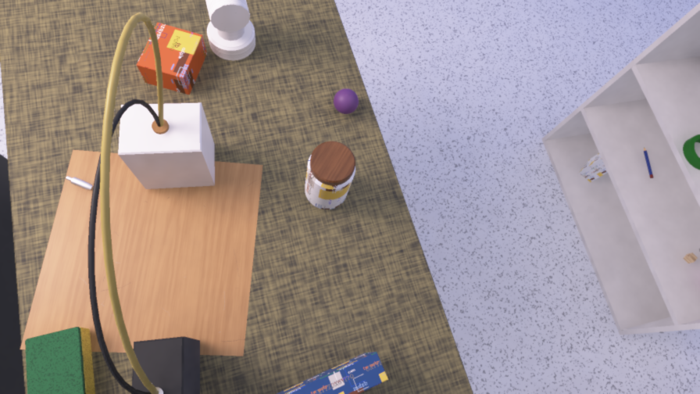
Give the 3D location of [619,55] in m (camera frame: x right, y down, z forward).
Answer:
(1.205, -0.631, 2.016)

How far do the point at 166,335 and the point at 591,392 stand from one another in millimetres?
1435

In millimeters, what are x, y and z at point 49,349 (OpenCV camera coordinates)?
(-379, 192, 568)

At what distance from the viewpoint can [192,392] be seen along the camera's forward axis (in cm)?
55.8

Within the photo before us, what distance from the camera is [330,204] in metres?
0.693

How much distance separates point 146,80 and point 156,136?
20.9 cm

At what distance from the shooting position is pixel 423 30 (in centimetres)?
191.1

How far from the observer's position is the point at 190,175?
66.0cm

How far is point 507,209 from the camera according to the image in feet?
5.504

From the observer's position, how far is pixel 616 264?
1.644 meters

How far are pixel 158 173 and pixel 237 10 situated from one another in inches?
10.85

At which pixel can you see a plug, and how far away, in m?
[80,183], 0.670 m

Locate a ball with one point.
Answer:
(345, 101)

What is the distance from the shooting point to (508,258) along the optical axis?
1.611 meters

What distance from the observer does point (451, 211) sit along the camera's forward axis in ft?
5.390

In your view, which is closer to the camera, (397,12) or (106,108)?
(106,108)

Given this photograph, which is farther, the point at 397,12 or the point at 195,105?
the point at 397,12

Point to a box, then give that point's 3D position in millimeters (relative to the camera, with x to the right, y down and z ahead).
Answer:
(175, 59), at (-279, -220, 719)

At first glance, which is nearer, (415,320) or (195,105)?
(195,105)

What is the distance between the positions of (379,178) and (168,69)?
37.9 centimetres

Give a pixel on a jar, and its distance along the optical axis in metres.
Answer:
(329, 174), 0.616 metres
